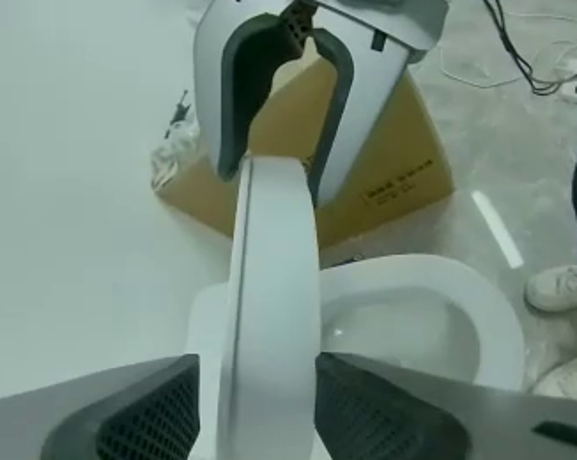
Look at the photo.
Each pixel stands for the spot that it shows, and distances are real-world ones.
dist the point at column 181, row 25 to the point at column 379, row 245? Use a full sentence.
The distance from the point at column 181, row 25 to the point at column 379, row 245 is 182.7 centimeters.
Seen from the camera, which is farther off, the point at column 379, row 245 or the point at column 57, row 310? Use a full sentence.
Between the point at column 379, row 245 and the point at column 57, row 310, the object deeper in the scene is the point at column 379, row 245.
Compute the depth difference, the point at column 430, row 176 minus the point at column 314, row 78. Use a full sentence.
Depth-wise, the point at column 430, row 176 exceeds the point at column 314, row 78 by 27.2 centimeters.
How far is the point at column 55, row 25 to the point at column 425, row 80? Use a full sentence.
In the real scene, the point at column 55, row 25 and the point at column 425, row 80 are separated by 166.9 centimeters, point to point.
